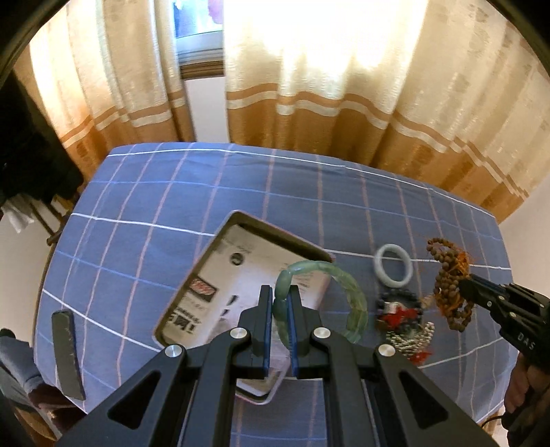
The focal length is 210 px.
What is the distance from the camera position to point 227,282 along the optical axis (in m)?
0.272

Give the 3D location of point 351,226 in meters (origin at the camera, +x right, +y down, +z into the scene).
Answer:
(0.121, -0.017, 0.331)

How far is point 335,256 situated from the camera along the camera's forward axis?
30.5 cm

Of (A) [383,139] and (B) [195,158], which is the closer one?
(B) [195,158]

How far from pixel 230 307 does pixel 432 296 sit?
32.5cm

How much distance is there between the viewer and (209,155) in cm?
37.9

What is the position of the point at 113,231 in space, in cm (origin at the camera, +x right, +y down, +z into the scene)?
(-28.7, -0.9, 29.1)

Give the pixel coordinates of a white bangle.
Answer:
[394, 268]

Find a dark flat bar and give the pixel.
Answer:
(67, 351)

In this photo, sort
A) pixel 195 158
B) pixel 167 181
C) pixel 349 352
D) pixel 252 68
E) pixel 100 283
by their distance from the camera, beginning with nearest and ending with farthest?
pixel 349 352 → pixel 100 283 → pixel 167 181 → pixel 195 158 → pixel 252 68

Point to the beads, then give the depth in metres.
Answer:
(450,279), 0.151 metres

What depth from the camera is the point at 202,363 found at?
6.1cm

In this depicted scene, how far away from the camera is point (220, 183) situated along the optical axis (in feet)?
1.149

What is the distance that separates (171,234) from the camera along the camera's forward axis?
0.978 feet

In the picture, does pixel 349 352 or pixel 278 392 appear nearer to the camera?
pixel 349 352

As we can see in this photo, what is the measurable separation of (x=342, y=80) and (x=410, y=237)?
1.580 ft

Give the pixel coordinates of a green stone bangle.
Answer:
(347, 285)

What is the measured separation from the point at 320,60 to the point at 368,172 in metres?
0.371

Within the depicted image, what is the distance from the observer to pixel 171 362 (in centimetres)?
5.8

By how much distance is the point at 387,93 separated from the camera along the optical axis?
0.472 meters

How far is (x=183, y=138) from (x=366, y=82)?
71.4 cm

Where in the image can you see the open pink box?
(206, 261)
